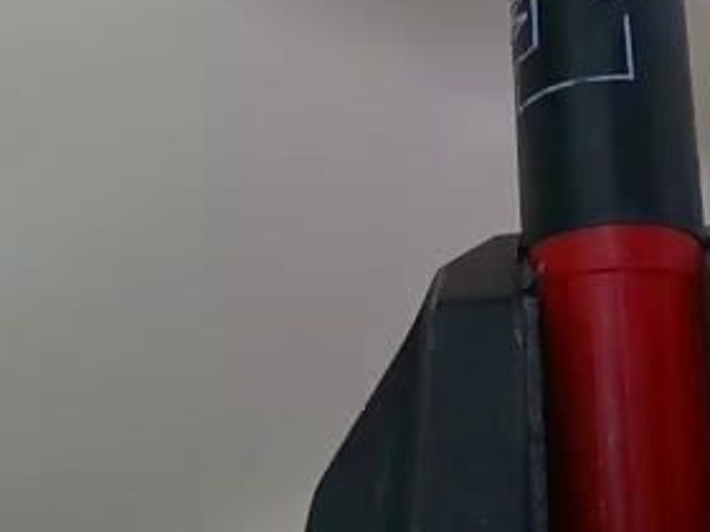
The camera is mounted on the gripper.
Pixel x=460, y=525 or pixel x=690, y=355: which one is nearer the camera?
Pixel x=460, y=525

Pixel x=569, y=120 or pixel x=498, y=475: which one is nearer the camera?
Pixel x=498, y=475

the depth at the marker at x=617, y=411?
79 millimeters

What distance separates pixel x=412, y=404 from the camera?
70 millimeters

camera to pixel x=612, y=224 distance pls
86 millimeters

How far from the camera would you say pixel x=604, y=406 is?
80 millimeters

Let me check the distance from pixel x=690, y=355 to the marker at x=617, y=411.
8 millimeters

